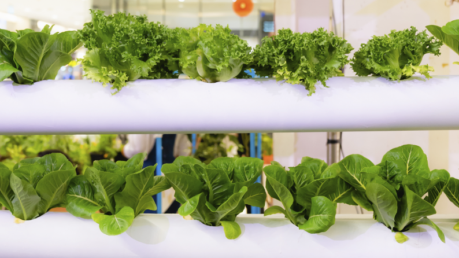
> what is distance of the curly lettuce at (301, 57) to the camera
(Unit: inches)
28.8
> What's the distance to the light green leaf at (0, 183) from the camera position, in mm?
786
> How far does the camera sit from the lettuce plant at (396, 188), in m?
0.773
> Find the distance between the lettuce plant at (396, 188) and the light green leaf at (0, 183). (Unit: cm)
81.0
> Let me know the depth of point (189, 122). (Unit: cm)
74.6
